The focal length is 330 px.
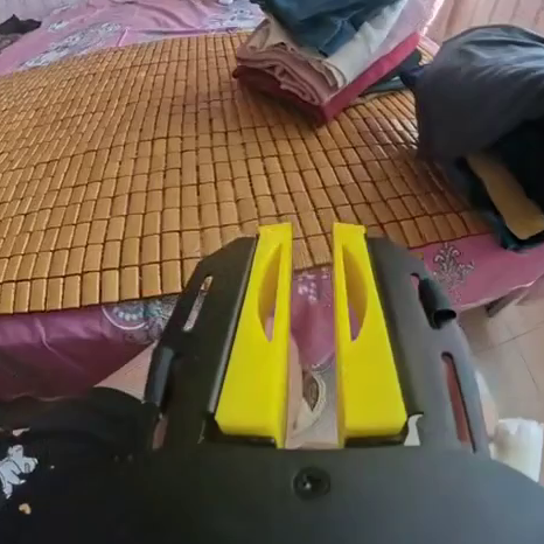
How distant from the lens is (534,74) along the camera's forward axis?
0.669 feet

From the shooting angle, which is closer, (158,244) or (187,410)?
(187,410)

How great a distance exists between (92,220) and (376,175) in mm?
346

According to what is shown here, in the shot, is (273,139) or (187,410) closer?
(187,410)

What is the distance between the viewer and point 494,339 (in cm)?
74.7

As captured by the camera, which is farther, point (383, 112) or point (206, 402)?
point (383, 112)

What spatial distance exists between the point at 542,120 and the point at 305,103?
11.90 inches

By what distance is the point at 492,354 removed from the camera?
725mm

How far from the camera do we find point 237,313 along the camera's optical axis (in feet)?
0.278

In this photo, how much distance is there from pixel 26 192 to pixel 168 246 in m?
0.252

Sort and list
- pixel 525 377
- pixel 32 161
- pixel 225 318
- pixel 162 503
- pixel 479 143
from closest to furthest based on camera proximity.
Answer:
pixel 162 503 → pixel 225 318 → pixel 479 143 → pixel 32 161 → pixel 525 377

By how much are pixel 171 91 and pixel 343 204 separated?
0.386 meters

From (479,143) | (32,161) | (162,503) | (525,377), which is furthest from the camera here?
(525,377)

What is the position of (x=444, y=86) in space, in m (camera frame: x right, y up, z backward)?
(0.194, 0.207, -0.298)

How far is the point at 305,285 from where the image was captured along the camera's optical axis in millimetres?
325

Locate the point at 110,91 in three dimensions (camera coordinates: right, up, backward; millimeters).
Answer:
(-318, 328, -524)

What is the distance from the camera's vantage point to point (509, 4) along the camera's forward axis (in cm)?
74.6

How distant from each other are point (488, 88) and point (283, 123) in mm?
288

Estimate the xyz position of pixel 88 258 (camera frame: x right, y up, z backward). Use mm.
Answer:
(-192, 9, -316)

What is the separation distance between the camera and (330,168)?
39.2 centimetres

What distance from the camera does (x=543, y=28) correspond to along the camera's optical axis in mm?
662

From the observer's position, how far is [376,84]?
47.6 cm

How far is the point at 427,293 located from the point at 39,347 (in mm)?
383
